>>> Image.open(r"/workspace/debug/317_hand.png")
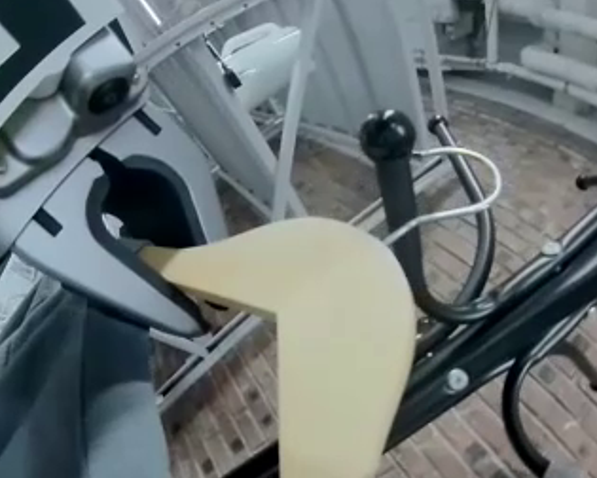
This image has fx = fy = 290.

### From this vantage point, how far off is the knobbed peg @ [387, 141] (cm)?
I'd estimate 10.8 cm.

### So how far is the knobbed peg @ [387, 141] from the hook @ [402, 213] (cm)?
Around 3.1 cm.

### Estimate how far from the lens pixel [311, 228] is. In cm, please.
Maybe 13.0 cm.

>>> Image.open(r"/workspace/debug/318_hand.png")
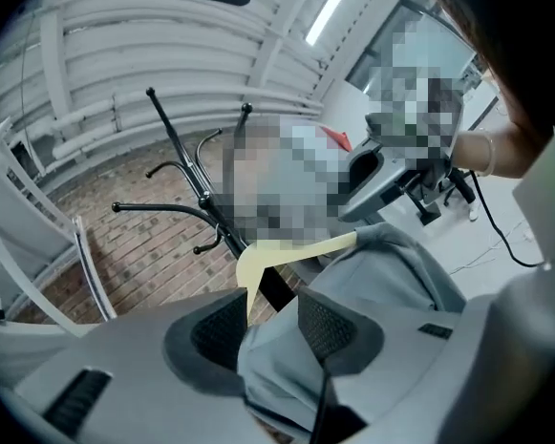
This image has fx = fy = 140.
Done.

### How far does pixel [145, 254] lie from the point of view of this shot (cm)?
Close to 54.5 cm.

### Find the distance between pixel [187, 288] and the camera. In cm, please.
Depth: 57.5 cm.

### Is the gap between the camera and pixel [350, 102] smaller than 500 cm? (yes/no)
yes

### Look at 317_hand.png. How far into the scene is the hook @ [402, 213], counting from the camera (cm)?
I'd say 12.2 cm.

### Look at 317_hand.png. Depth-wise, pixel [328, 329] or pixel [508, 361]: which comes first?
Looks like pixel [328, 329].

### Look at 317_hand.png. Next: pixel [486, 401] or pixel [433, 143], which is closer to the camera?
Pixel [486, 401] is in front.

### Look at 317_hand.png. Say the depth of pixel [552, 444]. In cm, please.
The depth is 33.4 cm.

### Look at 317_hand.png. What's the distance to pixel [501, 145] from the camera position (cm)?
93.4 cm, roughly.

